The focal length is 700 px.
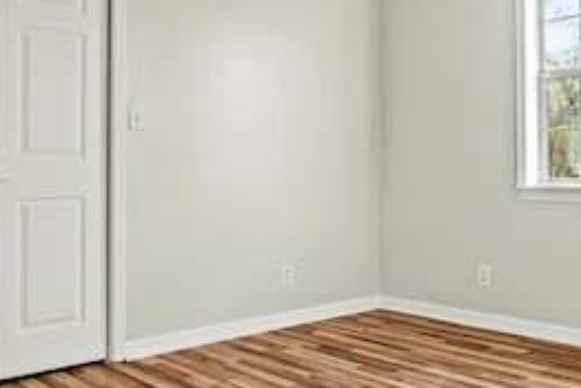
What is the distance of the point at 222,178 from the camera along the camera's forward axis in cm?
412

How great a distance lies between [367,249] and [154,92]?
6.06 ft

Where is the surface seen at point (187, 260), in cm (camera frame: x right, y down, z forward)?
(-54, 37, 398)

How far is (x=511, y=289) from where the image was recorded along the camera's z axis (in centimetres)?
400

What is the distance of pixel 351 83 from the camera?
4.74m

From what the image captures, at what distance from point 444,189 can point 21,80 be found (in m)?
2.48

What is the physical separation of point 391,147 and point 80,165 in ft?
6.82

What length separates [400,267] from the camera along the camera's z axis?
187 inches

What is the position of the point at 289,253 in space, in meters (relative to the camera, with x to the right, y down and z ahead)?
(0.02, 0.37, 4.42)

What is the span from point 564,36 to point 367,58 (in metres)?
1.47

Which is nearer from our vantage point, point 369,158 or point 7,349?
point 7,349

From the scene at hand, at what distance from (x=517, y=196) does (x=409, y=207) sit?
2.91 ft

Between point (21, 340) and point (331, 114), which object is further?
point (331, 114)

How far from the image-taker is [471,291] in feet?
13.9

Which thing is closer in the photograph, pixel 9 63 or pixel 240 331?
pixel 9 63

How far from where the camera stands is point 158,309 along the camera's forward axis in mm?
3871

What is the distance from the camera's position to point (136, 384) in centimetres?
332

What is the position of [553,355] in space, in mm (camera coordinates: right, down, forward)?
(1371, 842, 3466)

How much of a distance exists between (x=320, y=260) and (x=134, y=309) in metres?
1.29

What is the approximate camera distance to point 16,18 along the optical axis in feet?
11.3

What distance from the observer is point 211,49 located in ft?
13.3
